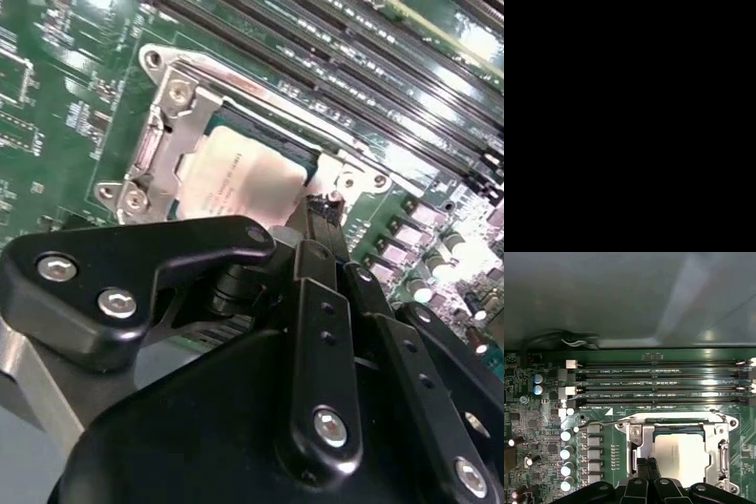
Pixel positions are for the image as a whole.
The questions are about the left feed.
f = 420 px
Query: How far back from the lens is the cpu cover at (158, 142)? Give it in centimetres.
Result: 15.4
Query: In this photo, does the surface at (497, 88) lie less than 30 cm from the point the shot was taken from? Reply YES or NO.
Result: YES
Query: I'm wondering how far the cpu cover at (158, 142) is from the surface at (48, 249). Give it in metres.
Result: 0.084
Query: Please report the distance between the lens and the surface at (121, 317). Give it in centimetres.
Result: 7.3
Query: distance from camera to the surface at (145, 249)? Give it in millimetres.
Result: 92
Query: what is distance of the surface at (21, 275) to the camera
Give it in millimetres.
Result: 72
